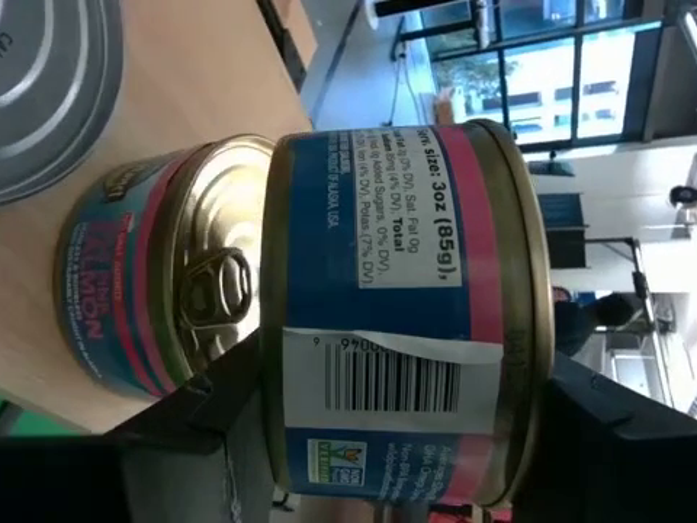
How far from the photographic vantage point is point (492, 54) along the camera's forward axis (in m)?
4.09

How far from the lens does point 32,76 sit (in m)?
0.09

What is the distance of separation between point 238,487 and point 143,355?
65mm

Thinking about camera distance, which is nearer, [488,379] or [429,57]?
[488,379]

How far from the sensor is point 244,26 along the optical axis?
0.710ft

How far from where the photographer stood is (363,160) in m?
0.09

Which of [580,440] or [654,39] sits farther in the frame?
[654,39]

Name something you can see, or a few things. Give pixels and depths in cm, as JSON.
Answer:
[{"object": "blue-pink tin", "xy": [389, 314], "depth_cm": 7.9}]

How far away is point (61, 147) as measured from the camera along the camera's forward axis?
96 mm

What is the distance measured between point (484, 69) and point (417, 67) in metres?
0.63

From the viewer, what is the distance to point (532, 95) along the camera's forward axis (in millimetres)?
4126

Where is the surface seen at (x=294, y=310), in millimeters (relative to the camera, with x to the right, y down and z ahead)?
(-9, 8, 80)

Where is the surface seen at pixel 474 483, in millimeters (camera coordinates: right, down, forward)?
(23, 41, 87)

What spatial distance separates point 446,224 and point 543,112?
460.3 centimetres

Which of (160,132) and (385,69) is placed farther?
(385,69)

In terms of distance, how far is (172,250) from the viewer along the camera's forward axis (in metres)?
0.11

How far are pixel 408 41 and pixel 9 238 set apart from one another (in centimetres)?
407.6

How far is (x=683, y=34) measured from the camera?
356.1cm
